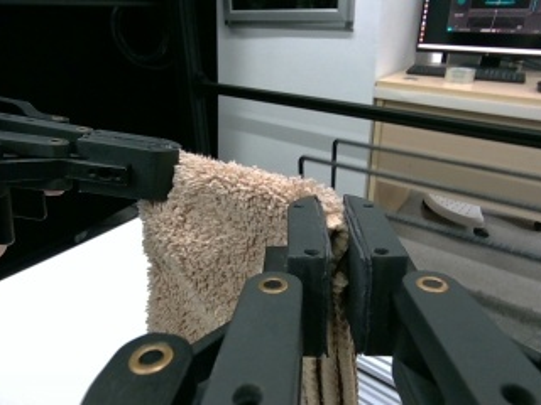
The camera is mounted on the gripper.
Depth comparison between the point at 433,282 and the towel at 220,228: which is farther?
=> the towel at 220,228
